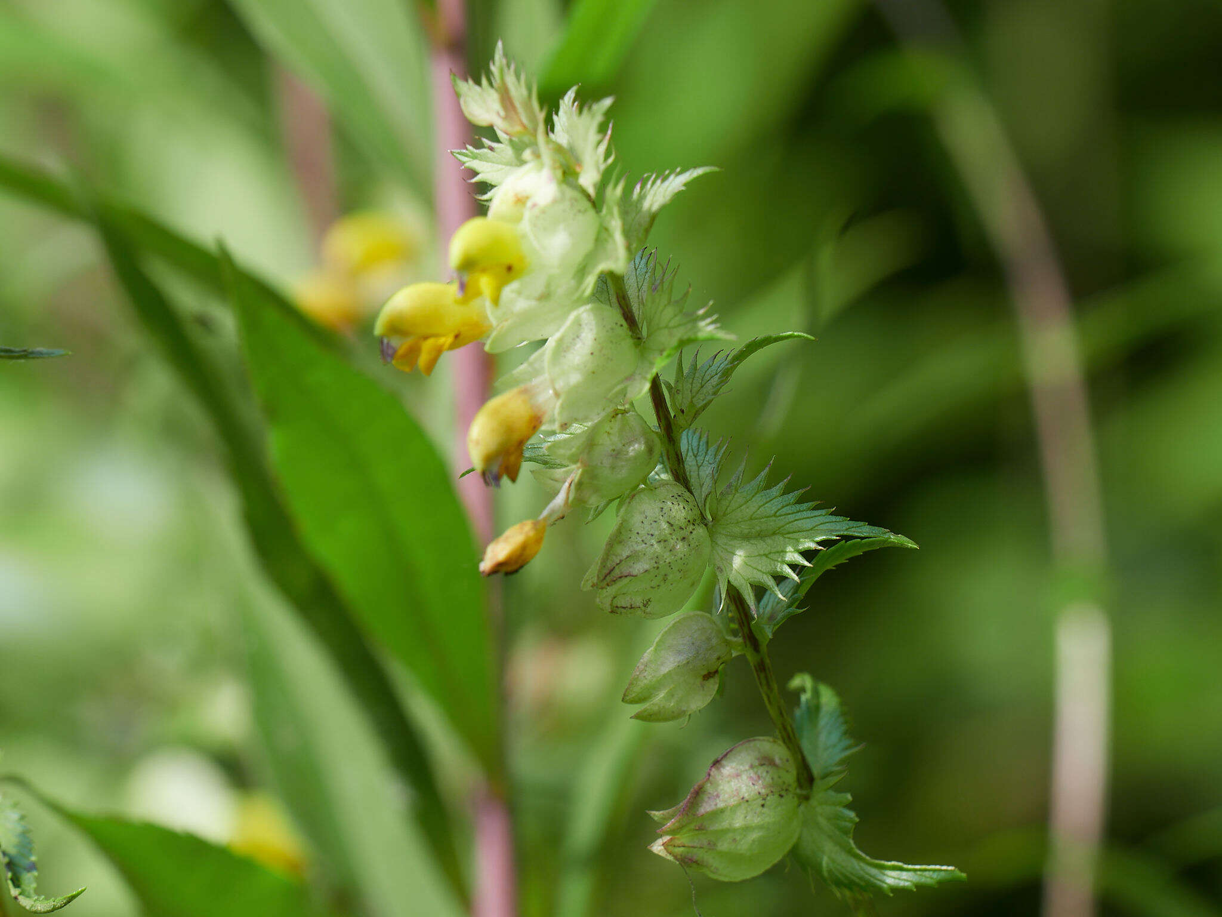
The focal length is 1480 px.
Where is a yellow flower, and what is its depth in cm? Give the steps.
Pixel: (428, 324)
Opposite edges: (375, 334), (483, 313)
Size in the image = √((483 − 375)² + (334 − 313)²) = 110 px
Actual size ≈ 1.1 cm
Depth = focal length × actual size ÷ size in the image = 1480 × 1.1 ÷ 110 = 14.8 cm
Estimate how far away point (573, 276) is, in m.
0.134
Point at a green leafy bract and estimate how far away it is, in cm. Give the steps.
Pixel: (833, 811)
Opposite edges: (795, 676), (870, 894)
Size in the image = √((870 − 795)² + (894 − 676)²) = 231 px
Actual size ≈ 2.2 cm
Depth = focal length × actual size ÷ size in the image = 1480 × 2.2 ÷ 231 = 14.1 cm
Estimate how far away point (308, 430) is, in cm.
19.2
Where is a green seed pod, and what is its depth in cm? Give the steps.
Pixel: (736, 814)
Opposite edges: (681, 864), (792, 762)
Size in the image = √((792 − 681)² + (864 − 762)²) = 151 px
Actual size ≈ 1.4 cm
Depth = focal length × actual size ÷ size in the image = 1480 × 1.4 ÷ 151 = 13.7 cm
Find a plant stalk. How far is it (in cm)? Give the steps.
Pixel: (732, 593)
Opposite edges: (607, 274), (809, 791)
Size in the image = √((809 − 607)² + (791 − 274)²) = 555 px
Actual size ≈ 5.0 cm
Depth = focal length × actual size ÷ size in the image = 1480 × 5.0 ÷ 555 = 13.3 cm
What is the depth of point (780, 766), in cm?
14.0
